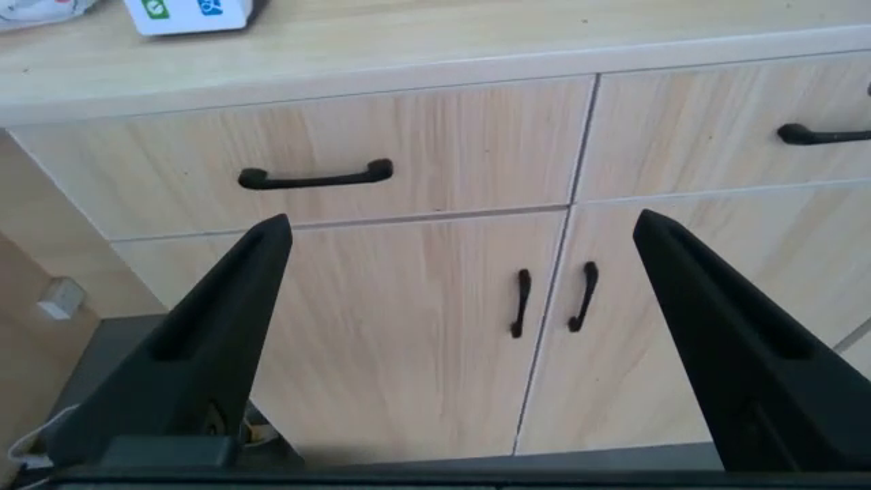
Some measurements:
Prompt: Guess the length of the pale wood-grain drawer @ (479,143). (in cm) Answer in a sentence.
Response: Judging from the image, the pale wood-grain drawer @ (479,143) is about 45.8 cm long.

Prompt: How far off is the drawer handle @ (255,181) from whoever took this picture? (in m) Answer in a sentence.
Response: The depth of the drawer handle @ (255,181) is 0.390 m.

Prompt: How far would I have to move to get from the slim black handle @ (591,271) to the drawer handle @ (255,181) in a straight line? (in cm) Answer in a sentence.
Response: A string stretched from the slim black handle @ (591,271) to the drawer handle @ (255,181) would measure 40.0 cm.

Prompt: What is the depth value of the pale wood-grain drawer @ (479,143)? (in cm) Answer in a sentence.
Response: The pale wood-grain drawer @ (479,143) lies at roughly 38.5 cm from the camera.

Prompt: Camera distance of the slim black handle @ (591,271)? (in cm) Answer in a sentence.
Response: The slim black handle @ (591,271) appears at a camera distance of 55.5 cm.

